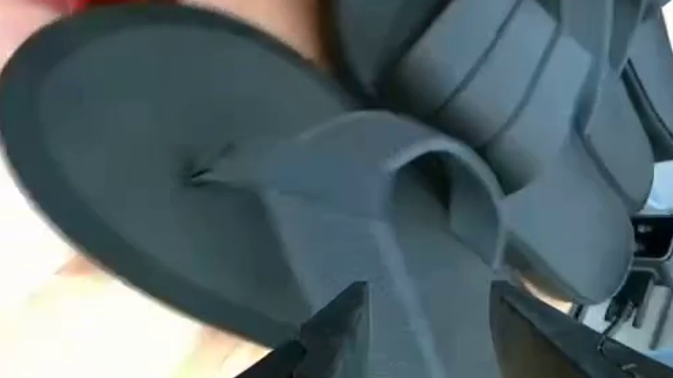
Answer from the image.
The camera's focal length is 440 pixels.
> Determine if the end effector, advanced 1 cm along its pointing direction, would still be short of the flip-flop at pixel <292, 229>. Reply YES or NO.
YES
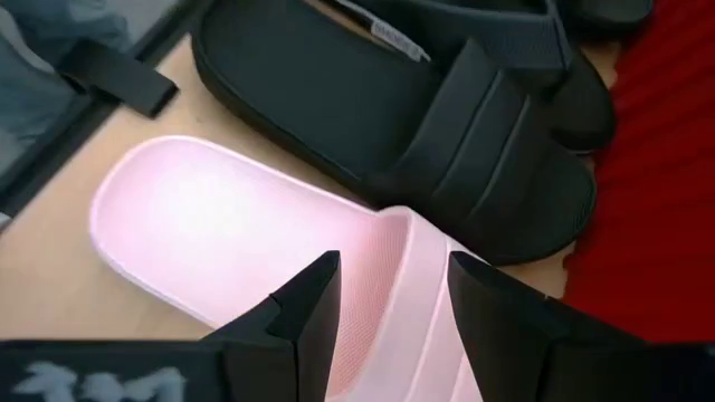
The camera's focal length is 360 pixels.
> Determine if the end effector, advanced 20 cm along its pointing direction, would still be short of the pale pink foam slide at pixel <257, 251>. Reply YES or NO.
NO
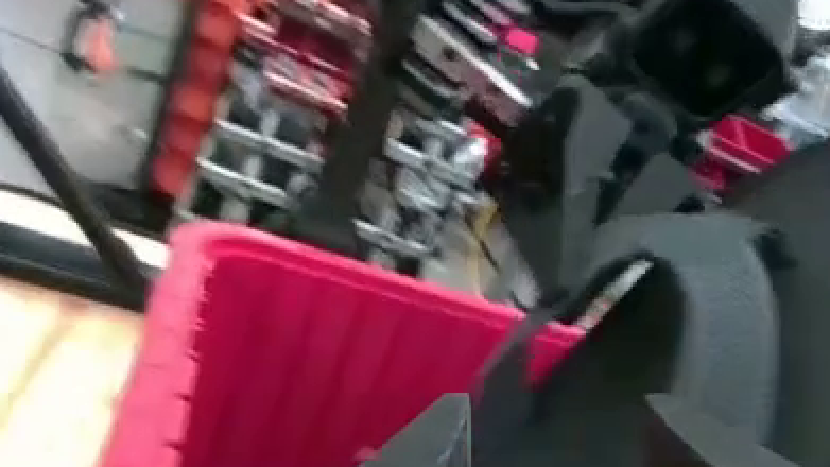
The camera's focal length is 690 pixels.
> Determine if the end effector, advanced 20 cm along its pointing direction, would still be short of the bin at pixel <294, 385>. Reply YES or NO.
YES
